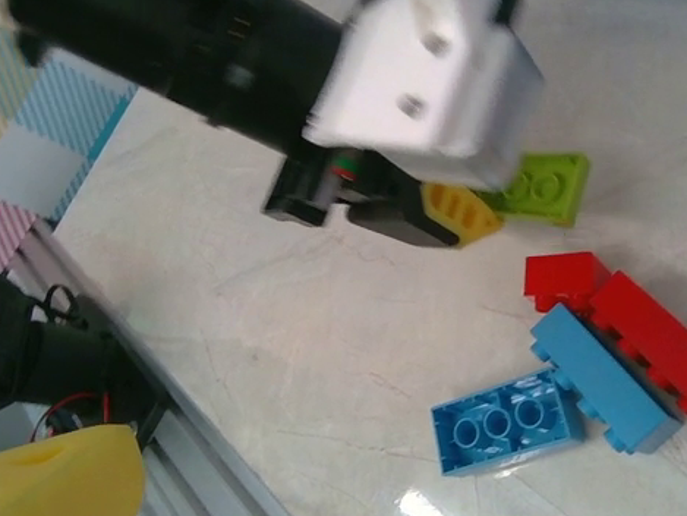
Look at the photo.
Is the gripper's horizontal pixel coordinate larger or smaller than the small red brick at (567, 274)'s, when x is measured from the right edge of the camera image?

Larger

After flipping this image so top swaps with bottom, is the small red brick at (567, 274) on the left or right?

Right

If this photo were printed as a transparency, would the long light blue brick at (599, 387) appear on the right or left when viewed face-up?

Right

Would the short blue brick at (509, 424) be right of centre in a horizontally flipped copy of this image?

No

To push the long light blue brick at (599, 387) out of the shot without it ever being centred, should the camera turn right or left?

Left

